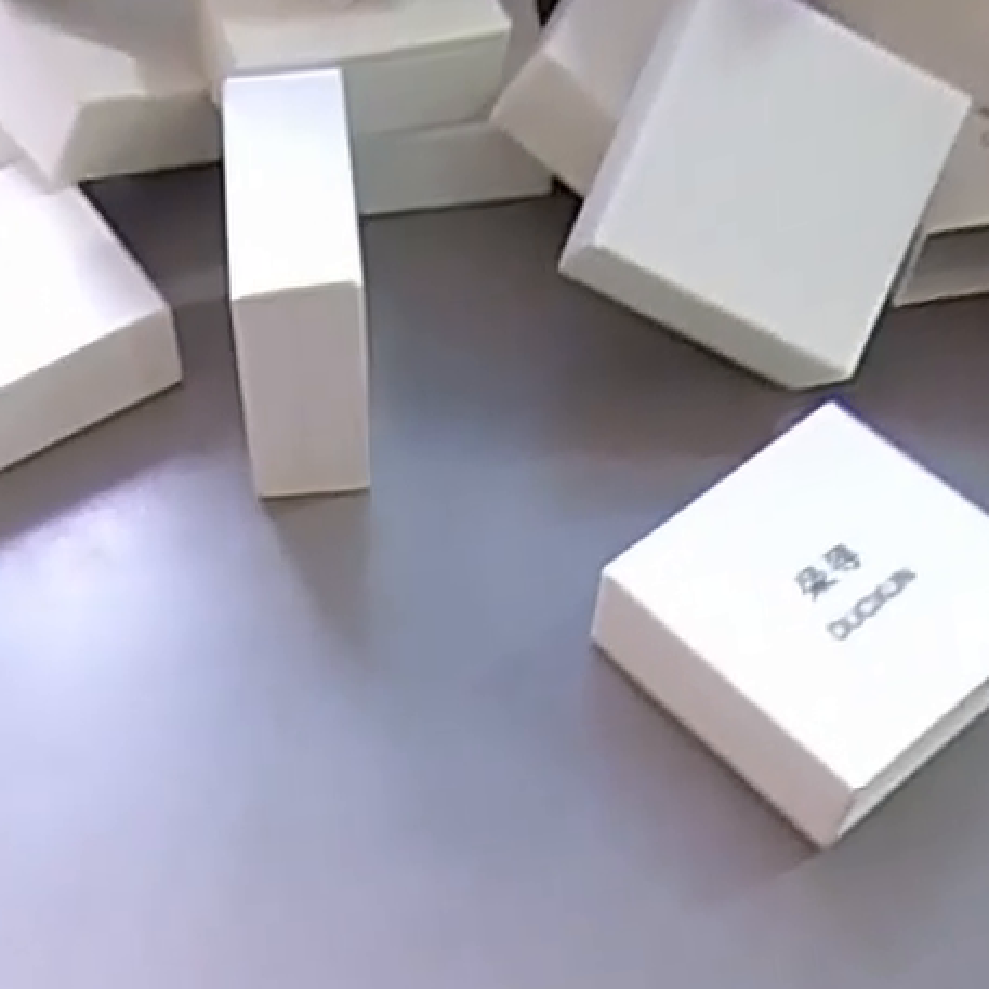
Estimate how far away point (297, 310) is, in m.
0.44
